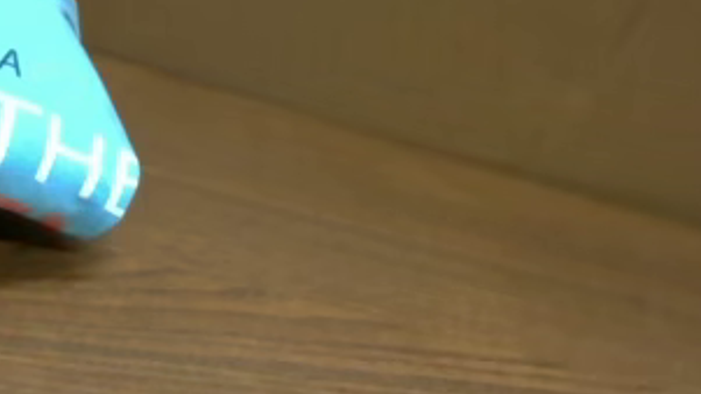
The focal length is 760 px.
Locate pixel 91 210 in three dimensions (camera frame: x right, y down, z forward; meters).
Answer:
(-0.116, 0.006, 0.327)

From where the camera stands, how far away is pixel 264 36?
23.36 inches

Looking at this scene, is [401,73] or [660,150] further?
[660,150]

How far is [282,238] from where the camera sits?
462 millimetres

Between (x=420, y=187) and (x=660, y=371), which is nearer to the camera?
(x=660, y=371)

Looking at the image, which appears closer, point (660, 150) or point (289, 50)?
point (289, 50)

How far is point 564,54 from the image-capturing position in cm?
64.2

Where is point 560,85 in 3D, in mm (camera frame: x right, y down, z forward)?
(169, -93, 659)

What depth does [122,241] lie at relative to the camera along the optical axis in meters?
0.39

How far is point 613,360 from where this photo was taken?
19.72 inches

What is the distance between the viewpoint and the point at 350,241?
492 mm

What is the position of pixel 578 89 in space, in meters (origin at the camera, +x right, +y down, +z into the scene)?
(0.186, -0.089, 0.665)

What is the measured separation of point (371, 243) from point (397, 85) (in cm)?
18.5

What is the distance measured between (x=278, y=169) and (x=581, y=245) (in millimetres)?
254

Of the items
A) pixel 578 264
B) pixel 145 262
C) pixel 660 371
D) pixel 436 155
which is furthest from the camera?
pixel 436 155

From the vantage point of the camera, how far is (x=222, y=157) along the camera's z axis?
0.52 metres

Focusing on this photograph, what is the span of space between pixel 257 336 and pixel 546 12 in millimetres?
375

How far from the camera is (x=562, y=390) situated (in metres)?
0.45

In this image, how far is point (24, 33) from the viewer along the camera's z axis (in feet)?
1.04

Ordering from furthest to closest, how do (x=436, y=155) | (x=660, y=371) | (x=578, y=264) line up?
(x=436, y=155) > (x=578, y=264) > (x=660, y=371)

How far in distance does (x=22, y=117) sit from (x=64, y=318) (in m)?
0.10

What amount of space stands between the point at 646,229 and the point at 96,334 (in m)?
0.53

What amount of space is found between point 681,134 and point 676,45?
0.298 feet
